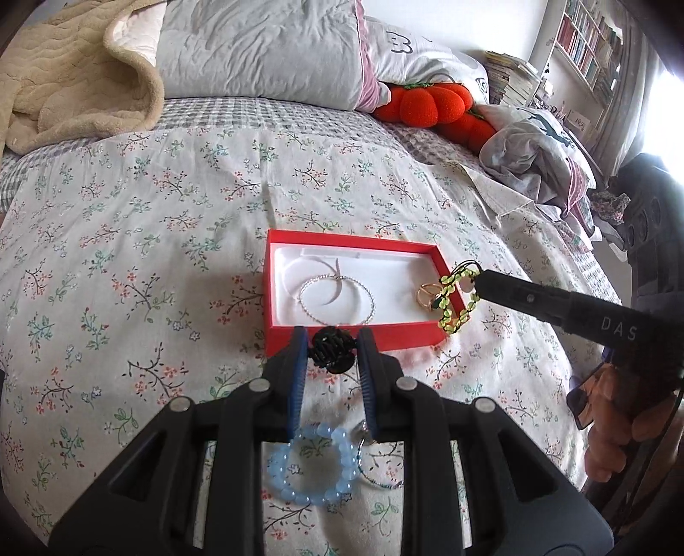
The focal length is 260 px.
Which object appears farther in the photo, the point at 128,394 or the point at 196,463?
the point at 128,394

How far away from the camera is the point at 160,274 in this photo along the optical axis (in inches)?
8.88

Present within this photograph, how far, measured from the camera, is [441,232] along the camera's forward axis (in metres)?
0.383

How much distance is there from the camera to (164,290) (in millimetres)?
213

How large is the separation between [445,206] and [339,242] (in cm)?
32.4

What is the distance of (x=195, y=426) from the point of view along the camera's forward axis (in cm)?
6.0

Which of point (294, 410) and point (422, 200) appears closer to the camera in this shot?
point (294, 410)

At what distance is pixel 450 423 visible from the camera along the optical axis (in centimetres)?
6.2

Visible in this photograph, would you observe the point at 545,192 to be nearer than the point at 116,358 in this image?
No

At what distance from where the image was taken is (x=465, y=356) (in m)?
0.253

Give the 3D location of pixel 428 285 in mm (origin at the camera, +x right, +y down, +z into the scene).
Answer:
(96, 16, 246)

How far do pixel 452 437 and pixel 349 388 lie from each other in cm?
15.0

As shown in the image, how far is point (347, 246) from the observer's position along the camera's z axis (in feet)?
0.807

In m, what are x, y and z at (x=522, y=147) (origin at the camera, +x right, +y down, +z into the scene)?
(0.515, -0.327, 0.510)

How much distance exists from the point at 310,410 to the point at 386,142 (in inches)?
20.76

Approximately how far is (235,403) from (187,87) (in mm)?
705

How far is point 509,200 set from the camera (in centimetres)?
47.3
